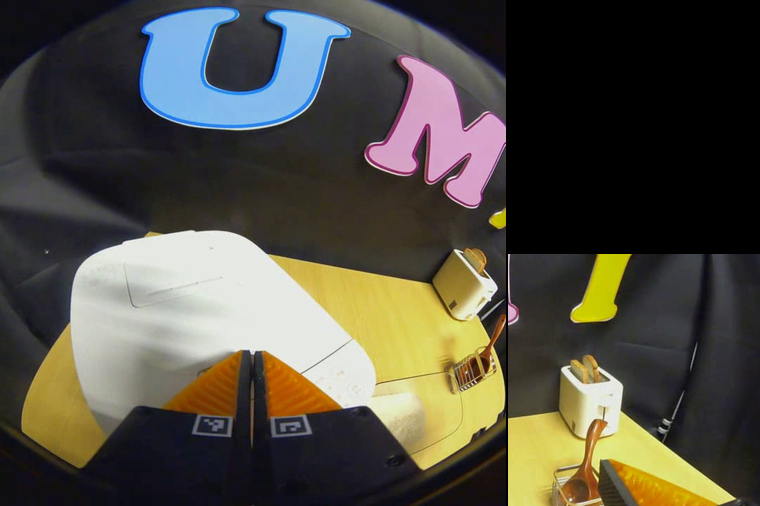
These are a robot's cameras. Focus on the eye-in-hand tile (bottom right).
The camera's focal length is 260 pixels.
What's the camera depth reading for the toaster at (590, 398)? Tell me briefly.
Looks like 639 mm.
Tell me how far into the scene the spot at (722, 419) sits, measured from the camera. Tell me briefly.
Roughly 869 mm.
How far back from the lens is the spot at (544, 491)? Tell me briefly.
Estimated at 472 mm.
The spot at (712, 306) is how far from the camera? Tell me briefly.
The spot at (712, 306) sits about 840 mm away.
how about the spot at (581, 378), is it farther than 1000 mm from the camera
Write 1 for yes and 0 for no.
0
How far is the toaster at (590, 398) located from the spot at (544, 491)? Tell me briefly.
roughly 278 mm
